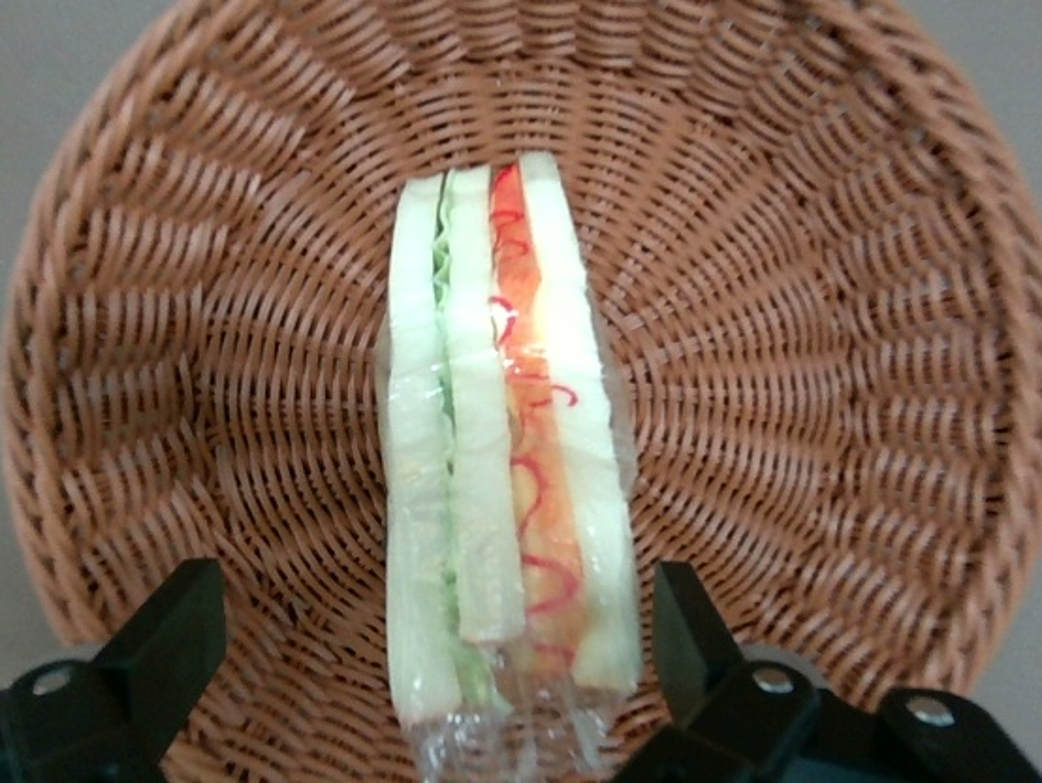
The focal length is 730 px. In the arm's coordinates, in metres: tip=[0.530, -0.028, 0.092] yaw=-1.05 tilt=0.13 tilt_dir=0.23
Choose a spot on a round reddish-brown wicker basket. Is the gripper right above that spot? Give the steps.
Round reddish-brown wicker basket: at (794, 256)
Spot straight below the gripper: (443, 574)
Error right in the image ≈ 0.114 m
Error up in the image ≈ 0.076 m
Image right, in the arm's axes = (cos(yaw), sin(yaw)) = (cos(-1.05), sin(-1.05)) = (0.498, -0.867)
Image up, in the arm's axes = (-sin(yaw), cos(yaw)) = (0.867, 0.498)
Move = error right × image right + error up × image up = 0.114 × (0.498, -0.867) + 0.076 × (0.867, 0.498) = (0.123, -0.061) m
Goal = tip + move = (0.530, -0.028) + (0.123, -0.061) = (0.653, -0.089) m
Length of the move = √(0.123² + (-0.061)²) = 0.137 m
Lined up (within 0.02 m)? 0.137 ≥ 0.02, so no
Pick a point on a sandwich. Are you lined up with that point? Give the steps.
Sandwich: at (497, 447)
Spot straight below the gripper: (443, 574)
Error right in the image ≈ 0.012 m
Error up in the image ≈ 0.030 m
Image right, in the arm's axes = (cos(yaw), sin(yaw)) = (cos(-1.05), sin(-1.05)) = (0.498, -0.867)
Image up, in the arm's axes = (-sin(yaw), cos(yaw)) = (0.867, 0.498)
Move = error right × image right + error up × image up = 0.012 × (0.498, -0.867) + 0.030 × (0.867, 0.498) = (0.032, 0.005) m
Goal = tip + move = (0.530, -0.028) + (0.032, 0.005) = (0.562, -0.023) m
Length of the move = √(0.032² + 0.005²) = 0.032 m
Lined up (within 0.02 m)? 0.032 ≥ 0.02, so no
